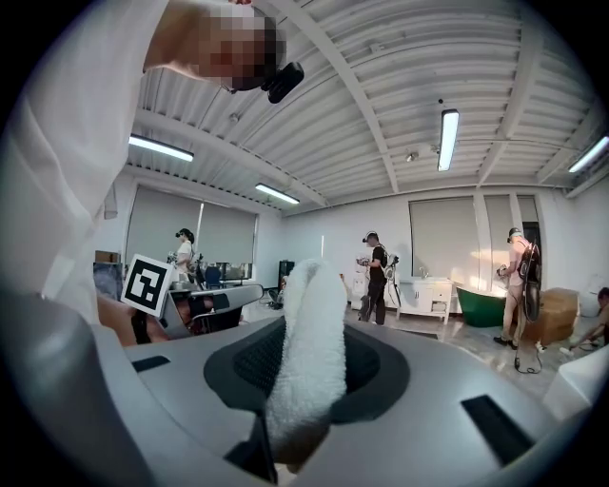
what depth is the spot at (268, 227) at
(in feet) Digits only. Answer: 15.6
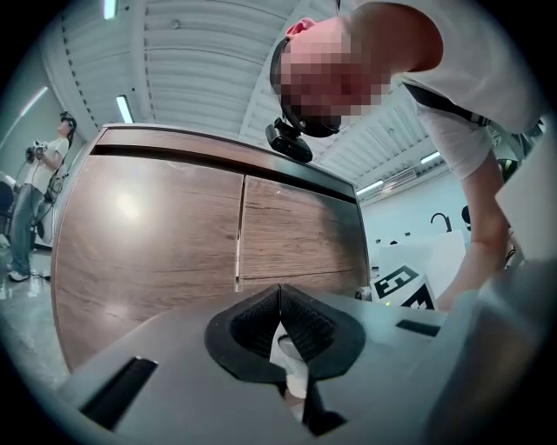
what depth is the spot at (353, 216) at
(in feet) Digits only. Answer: 1.3
